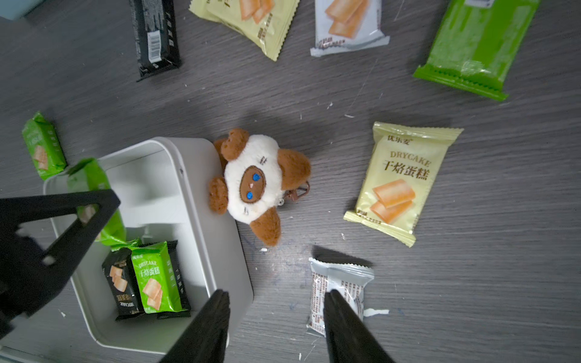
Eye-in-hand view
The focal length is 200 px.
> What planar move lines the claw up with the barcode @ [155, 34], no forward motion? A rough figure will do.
Translate 13cm left and 12cm up.
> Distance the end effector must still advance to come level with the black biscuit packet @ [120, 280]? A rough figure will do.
10cm forward.
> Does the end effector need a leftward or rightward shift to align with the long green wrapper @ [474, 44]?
The long green wrapper @ [474, 44]? right.
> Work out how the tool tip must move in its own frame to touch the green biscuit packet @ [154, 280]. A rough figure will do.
The gripper should go 14cm left, 10cm down and 9cm forward.
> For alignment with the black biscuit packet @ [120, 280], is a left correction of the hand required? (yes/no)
Yes
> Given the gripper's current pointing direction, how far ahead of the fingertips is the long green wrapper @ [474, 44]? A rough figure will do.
Still 9cm.
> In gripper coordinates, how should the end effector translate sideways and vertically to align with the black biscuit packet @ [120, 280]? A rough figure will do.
The in-plane displacement from the gripper axis to the black biscuit packet @ [120, 280] amounts to 19cm left and 11cm down.
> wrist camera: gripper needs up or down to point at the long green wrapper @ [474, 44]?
Nudge it up.
